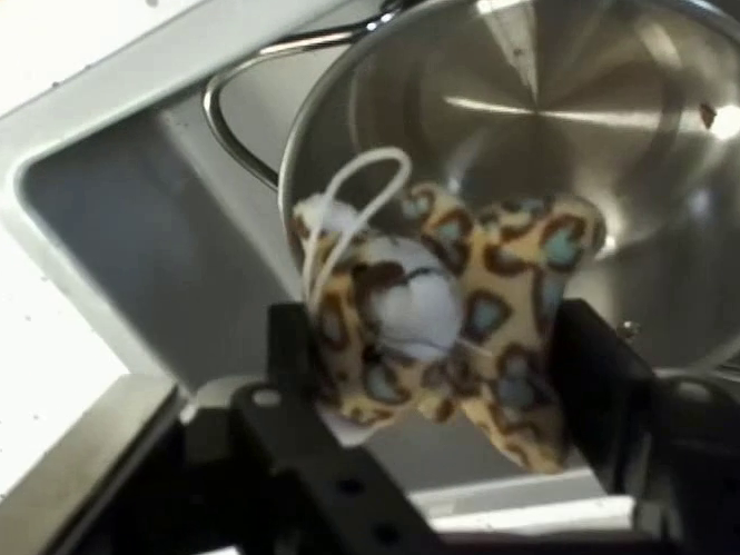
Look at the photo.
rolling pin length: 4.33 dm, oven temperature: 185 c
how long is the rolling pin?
4.33 dm
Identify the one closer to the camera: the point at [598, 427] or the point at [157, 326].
The point at [598, 427].
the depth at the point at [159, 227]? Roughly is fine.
Around 29 centimetres.
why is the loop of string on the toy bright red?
the loop of string is actually white, not red.
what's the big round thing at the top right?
a shiny metal pot
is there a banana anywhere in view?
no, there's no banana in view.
